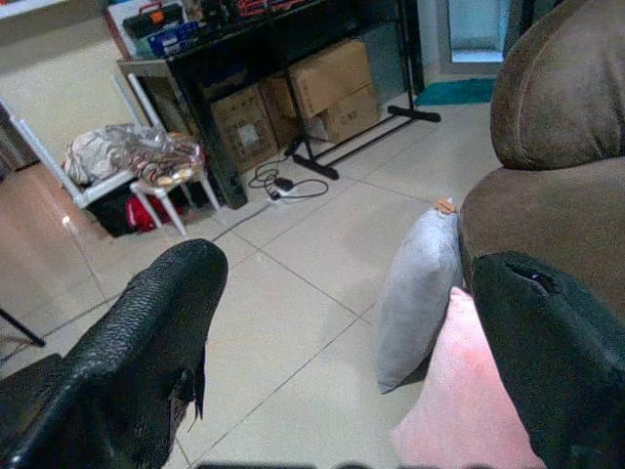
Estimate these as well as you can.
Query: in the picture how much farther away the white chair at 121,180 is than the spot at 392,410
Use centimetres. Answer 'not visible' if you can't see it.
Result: 90.0 centimetres
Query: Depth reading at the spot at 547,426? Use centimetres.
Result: 7.2 centimetres
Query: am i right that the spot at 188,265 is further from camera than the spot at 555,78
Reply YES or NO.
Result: NO
